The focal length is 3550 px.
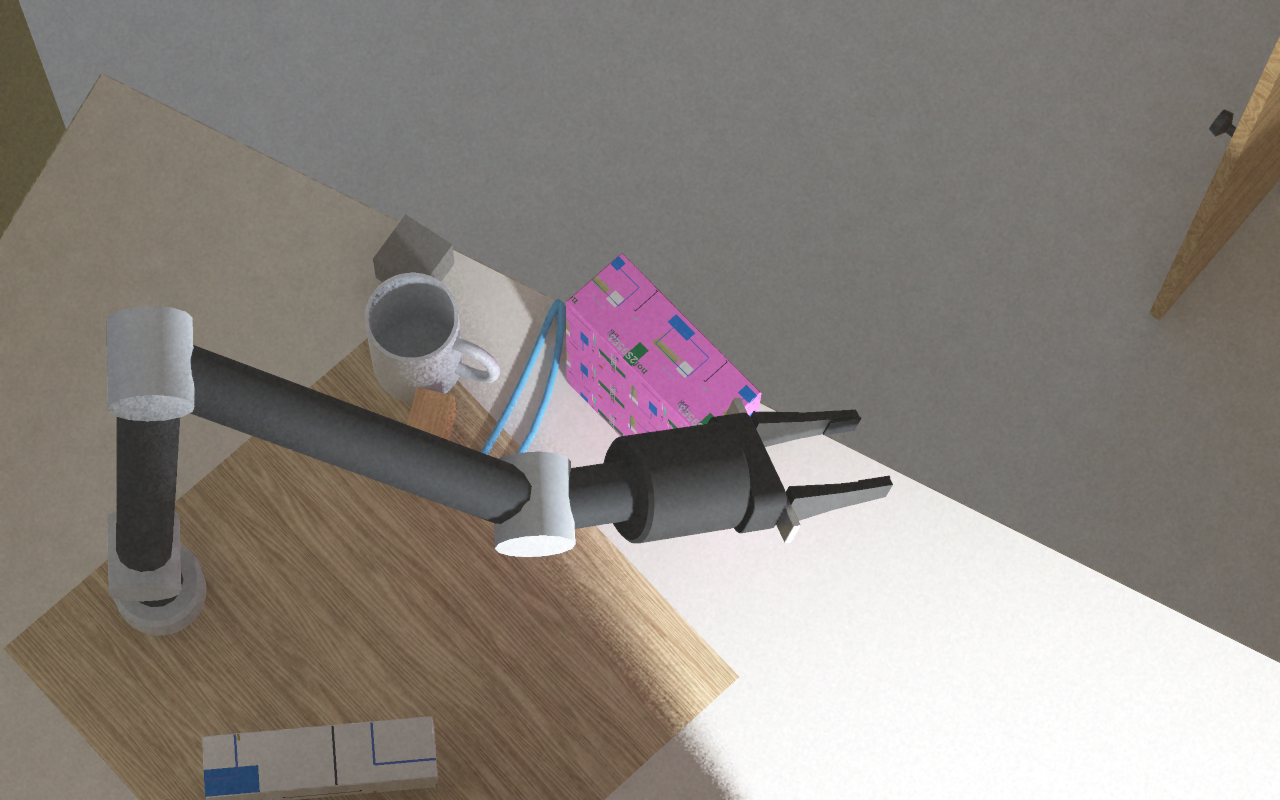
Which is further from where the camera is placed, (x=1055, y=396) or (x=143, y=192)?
(x=1055, y=396)

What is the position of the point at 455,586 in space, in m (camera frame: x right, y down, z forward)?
(-0.144, 0.145, 2.766)

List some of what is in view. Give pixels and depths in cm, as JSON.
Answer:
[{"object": "block", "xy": [413, 252], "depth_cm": 280.0}]

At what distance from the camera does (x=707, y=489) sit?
241.2 centimetres

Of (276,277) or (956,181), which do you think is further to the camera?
(956,181)

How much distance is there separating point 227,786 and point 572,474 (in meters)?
0.457

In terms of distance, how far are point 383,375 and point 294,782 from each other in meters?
0.327

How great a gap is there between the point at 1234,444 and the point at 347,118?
1.004 meters

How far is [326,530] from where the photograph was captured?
277.7 centimetres

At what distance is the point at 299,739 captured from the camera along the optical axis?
2.689 m

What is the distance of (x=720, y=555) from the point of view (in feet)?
9.110

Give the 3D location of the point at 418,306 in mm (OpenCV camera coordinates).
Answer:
(-175, -74, 2797)

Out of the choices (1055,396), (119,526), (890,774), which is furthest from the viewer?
(1055,396)

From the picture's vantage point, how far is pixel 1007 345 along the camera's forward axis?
12.291 ft

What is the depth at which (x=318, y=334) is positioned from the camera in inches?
111.27

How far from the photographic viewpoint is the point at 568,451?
2.800 meters

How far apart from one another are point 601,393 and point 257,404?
54.6 cm

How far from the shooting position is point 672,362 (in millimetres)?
2619
